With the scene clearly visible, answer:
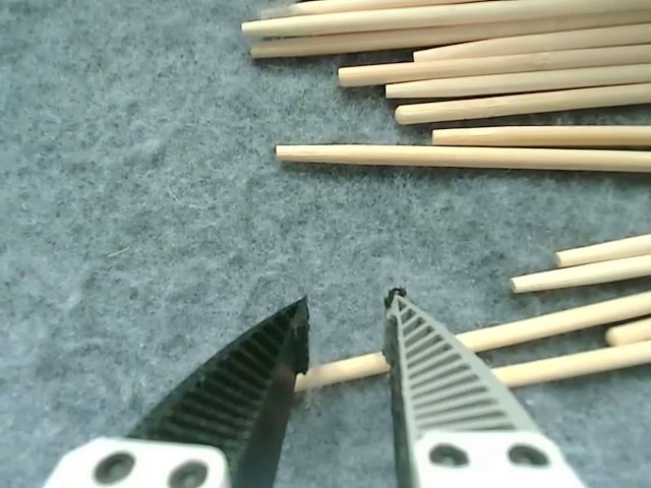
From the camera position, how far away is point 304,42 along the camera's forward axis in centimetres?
13.7

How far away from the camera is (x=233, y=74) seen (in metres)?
0.14

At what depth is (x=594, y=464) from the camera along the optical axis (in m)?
0.12

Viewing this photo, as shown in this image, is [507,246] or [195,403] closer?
[195,403]

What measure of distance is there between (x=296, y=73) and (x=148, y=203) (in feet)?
0.20

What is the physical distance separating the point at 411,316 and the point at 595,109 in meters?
0.08

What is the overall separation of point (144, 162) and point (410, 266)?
0.09 m

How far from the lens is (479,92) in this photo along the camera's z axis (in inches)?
5.23

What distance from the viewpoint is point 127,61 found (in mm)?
146

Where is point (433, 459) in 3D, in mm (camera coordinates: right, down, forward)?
(18, 35, 75)

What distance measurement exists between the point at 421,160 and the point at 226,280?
0.220ft

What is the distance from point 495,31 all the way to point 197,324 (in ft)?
0.40

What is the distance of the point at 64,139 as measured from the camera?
14.5 cm

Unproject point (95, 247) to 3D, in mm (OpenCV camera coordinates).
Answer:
(-70, 1, 141)

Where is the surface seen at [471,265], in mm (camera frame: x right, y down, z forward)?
(42, 7, 132)

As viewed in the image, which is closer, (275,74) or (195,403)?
(195,403)

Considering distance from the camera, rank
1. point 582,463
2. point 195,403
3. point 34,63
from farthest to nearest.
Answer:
point 34,63, point 582,463, point 195,403

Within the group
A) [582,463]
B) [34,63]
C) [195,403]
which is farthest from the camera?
[34,63]

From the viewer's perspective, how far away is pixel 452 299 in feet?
0.43

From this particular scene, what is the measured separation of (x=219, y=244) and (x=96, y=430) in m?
0.07

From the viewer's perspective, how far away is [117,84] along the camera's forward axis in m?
0.14

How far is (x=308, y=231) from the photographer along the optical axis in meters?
0.14

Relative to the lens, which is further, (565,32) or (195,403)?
(565,32)
